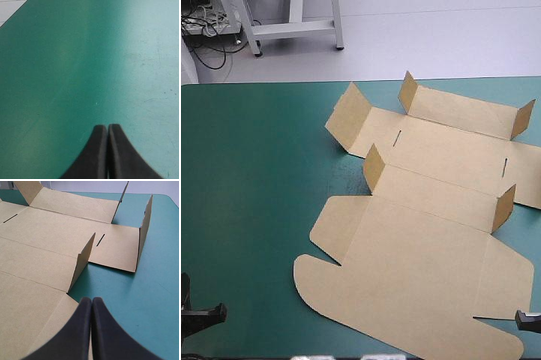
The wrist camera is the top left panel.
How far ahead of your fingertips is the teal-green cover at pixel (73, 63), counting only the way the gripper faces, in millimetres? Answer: About 300 millimetres
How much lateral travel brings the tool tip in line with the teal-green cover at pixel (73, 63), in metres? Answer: Left: 0.055 metres
